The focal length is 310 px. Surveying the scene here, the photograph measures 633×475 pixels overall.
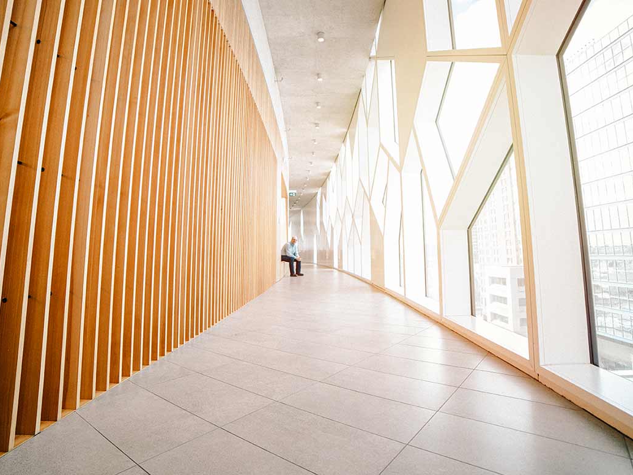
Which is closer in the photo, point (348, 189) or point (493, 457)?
point (493, 457)

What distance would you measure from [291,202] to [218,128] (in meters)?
18.5

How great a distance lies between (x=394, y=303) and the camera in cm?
440

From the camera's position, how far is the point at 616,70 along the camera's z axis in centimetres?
158

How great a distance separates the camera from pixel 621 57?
156 cm

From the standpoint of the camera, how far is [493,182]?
268 cm

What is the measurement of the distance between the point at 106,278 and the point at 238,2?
152 inches

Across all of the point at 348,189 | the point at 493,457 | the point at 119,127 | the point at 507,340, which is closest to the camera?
the point at 493,457

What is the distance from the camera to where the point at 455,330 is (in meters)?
2.71

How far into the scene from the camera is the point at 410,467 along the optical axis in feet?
3.16

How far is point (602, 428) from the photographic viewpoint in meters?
1.17

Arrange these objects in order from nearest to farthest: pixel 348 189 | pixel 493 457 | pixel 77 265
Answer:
pixel 493 457
pixel 77 265
pixel 348 189

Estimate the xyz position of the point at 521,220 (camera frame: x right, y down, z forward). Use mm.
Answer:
(1172, -96, 1781)

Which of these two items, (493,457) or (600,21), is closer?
(493,457)

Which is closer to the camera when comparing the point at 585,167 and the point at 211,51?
the point at 585,167

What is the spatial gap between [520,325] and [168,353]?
2672 millimetres

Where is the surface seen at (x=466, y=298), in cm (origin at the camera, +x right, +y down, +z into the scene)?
(145, 59, 302)

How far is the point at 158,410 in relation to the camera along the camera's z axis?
1.36m

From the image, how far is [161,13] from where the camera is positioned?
6.88 ft

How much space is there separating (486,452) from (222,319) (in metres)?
2.76

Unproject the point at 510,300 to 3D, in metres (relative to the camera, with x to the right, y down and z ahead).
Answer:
(1.60, 0.52, 2.57)

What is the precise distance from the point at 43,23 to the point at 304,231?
21545 millimetres

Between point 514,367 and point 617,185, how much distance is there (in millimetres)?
1115
